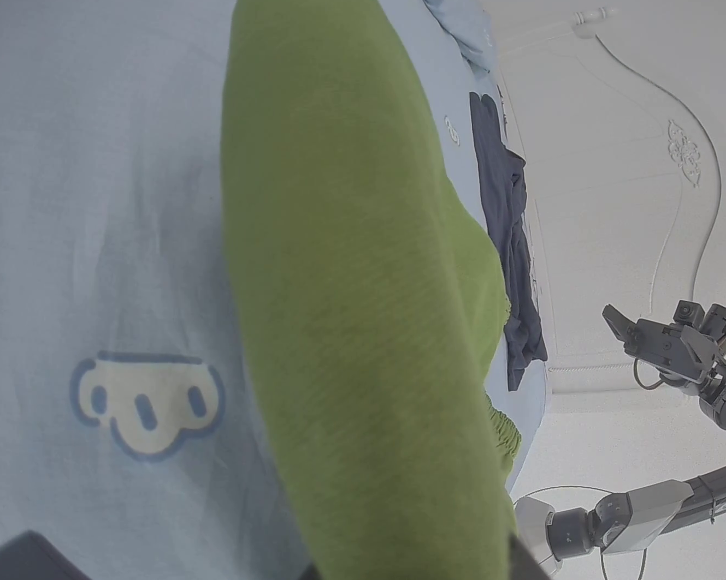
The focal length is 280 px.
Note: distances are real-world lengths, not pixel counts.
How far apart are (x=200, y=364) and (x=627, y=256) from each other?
92.8 cm

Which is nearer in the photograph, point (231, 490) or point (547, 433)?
point (231, 490)

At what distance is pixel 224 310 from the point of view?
4.37 inches

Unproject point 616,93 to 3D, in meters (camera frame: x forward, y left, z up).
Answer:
(0.580, -0.779, 0.676)

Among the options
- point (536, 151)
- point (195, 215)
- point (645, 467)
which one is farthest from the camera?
point (536, 151)

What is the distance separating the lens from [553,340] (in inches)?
27.71

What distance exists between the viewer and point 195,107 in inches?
4.26

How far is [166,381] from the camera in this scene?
89mm

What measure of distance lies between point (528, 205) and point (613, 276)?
1.132 ft

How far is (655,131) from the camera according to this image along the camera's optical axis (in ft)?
1.649

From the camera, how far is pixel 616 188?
59.7 cm

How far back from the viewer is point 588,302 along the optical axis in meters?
0.645

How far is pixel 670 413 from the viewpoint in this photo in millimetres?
435

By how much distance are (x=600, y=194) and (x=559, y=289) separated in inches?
12.59

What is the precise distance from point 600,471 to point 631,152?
98.4cm

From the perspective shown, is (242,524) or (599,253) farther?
(599,253)

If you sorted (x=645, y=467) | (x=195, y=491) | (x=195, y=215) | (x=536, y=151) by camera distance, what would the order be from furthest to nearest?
(x=536, y=151)
(x=645, y=467)
(x=195, y=215)
(x=195, y=491)

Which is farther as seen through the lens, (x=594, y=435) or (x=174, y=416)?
(x=594, y=435)

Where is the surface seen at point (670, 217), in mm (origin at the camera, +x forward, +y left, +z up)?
(486, -830, 224)

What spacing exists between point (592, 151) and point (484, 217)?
63.3 centimetres

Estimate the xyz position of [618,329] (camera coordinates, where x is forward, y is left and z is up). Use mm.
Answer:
(235, -284, -41)

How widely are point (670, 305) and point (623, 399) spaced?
30.0cm

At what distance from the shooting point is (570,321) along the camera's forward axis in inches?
26.55
